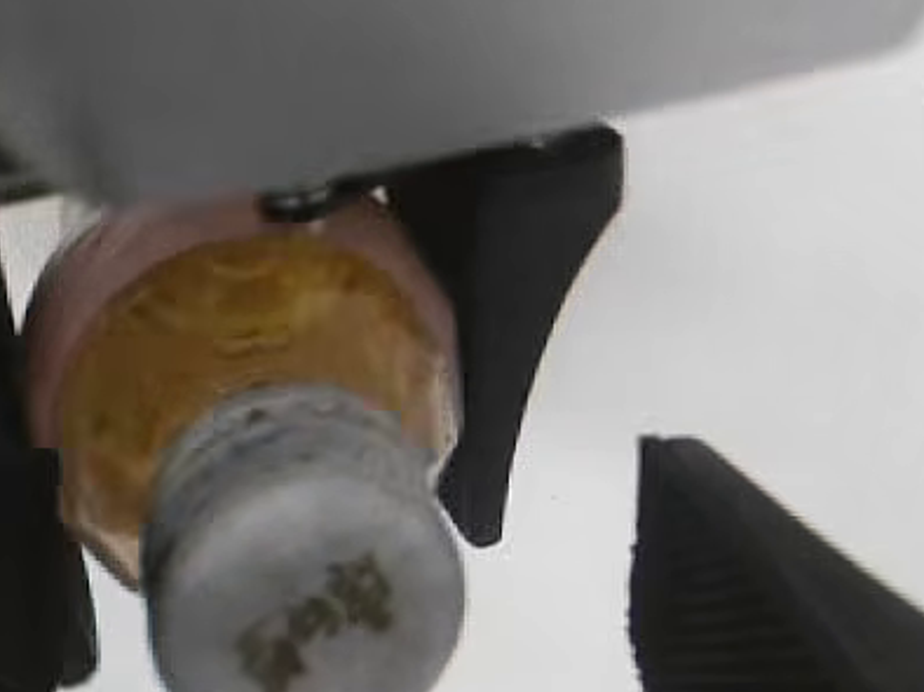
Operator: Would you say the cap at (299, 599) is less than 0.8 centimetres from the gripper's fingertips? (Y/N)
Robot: N
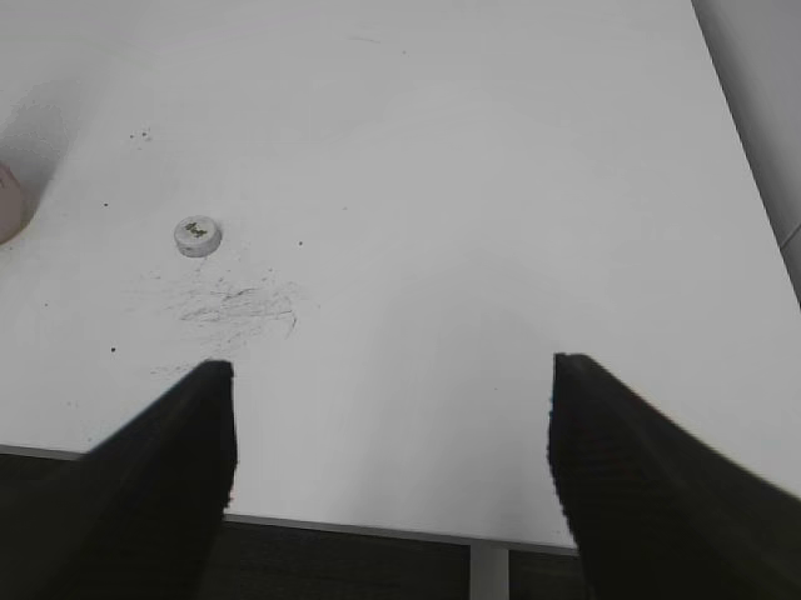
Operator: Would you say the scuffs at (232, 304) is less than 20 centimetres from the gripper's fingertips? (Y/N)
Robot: N
